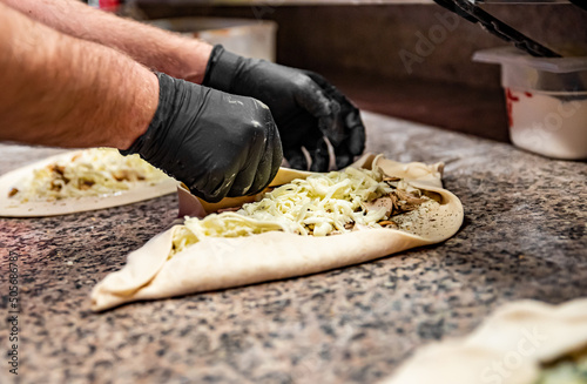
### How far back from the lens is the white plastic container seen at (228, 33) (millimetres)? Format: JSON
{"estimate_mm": 1096}

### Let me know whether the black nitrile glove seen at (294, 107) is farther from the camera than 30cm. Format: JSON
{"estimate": true}

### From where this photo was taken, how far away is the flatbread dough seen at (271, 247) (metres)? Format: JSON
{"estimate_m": 0.563}

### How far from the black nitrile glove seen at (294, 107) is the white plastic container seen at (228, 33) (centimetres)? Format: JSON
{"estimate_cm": 40.2}

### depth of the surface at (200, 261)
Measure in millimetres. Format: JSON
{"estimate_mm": 550}

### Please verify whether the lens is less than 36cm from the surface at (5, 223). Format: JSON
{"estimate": false}

